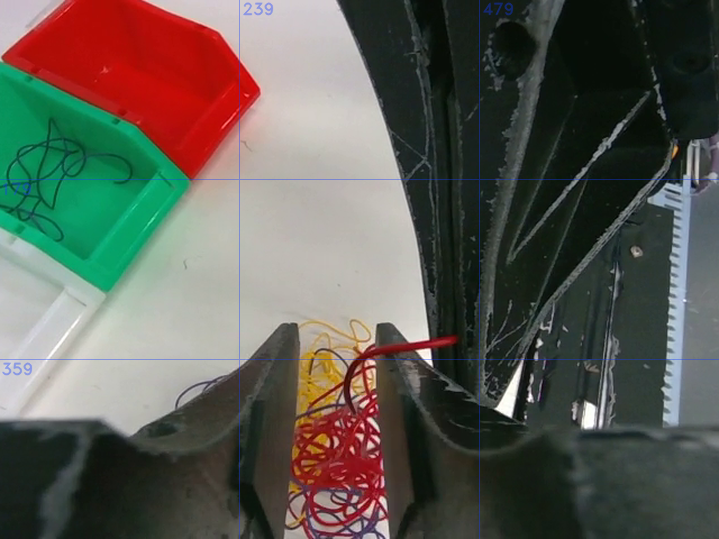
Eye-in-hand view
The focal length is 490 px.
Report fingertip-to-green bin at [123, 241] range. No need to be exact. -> 12 in
